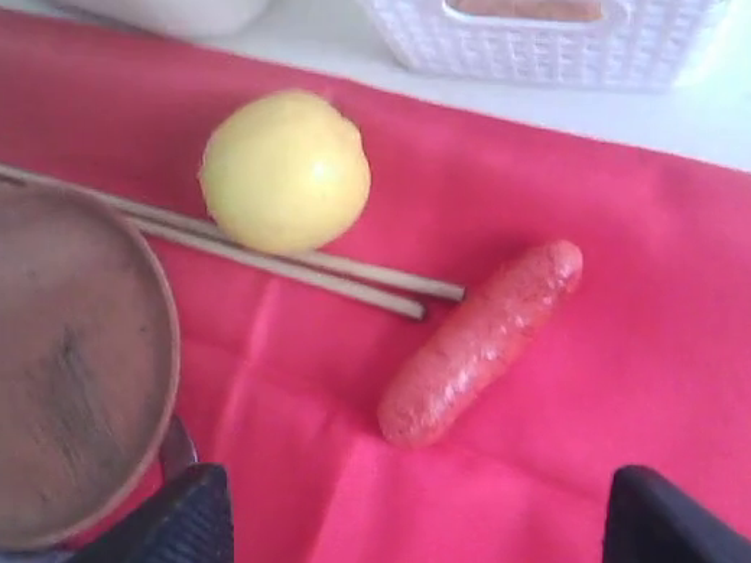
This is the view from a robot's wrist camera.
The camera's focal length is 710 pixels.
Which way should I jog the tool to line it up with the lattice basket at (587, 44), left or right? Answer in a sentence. With the gripper as reference, the lattice basket at (587, 44) sits to the right.
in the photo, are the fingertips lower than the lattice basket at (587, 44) Yes.
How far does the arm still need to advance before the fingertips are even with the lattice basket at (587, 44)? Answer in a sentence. Along the tool axis, the lattice basket at (587, 44) sits beyond the tool tip by 16.3 centimetres.
